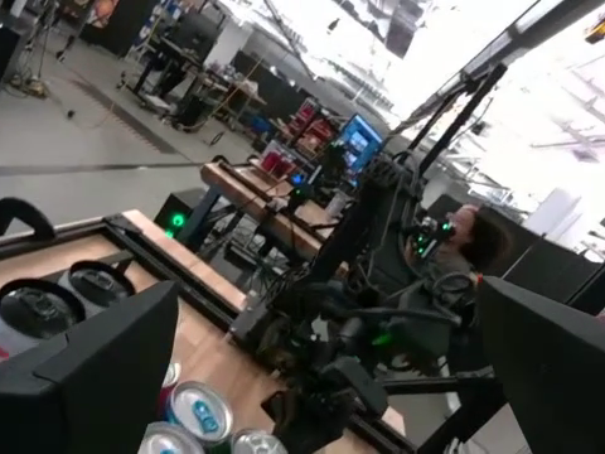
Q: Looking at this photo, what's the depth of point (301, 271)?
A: around 0.73 m
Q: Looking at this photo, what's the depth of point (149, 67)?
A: around 5.29 m
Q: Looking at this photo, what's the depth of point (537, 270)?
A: around 3.65 m
